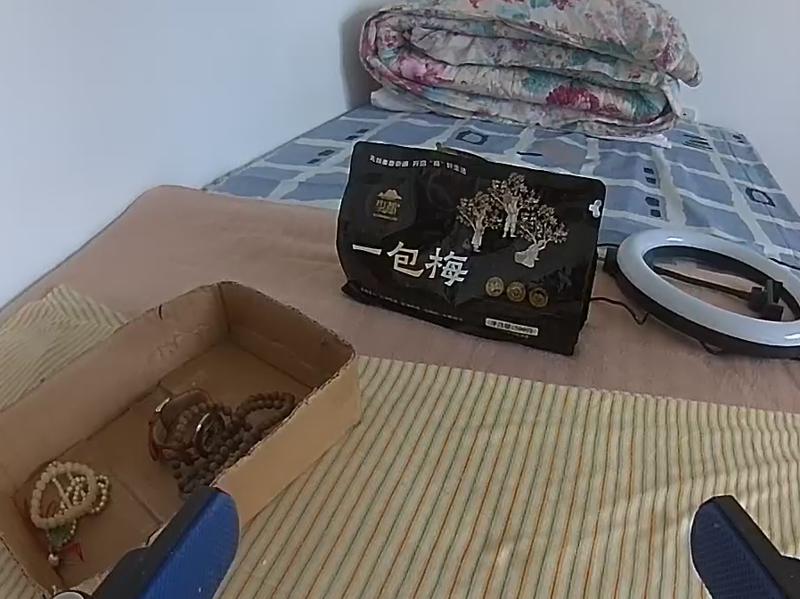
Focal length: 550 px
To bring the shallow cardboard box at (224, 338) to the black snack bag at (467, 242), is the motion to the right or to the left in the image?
Right.
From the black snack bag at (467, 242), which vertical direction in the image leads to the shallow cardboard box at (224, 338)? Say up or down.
Down.
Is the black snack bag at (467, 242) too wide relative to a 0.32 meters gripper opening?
Nope.
